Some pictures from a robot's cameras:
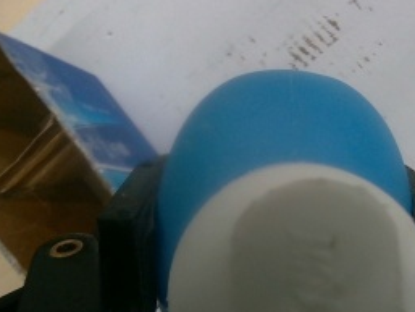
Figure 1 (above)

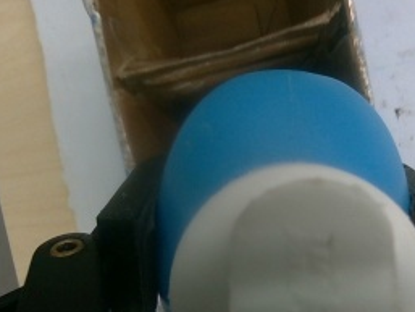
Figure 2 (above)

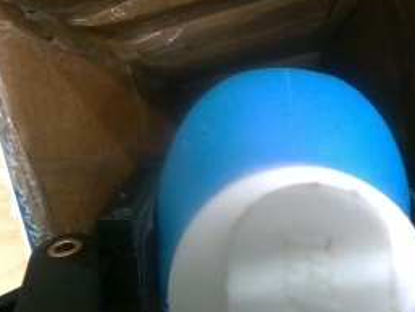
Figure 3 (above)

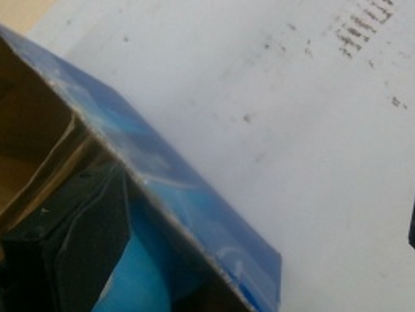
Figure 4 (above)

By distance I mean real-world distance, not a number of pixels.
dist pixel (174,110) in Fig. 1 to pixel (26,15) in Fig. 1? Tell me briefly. 22.9 cm or so.
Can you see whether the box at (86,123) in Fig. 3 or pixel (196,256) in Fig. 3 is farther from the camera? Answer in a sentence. The more distant is the box at (86,123) in Fig. 3.
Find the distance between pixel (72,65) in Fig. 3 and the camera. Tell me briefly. Approximately 10.0 cm.
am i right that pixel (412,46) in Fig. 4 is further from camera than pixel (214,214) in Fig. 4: yes
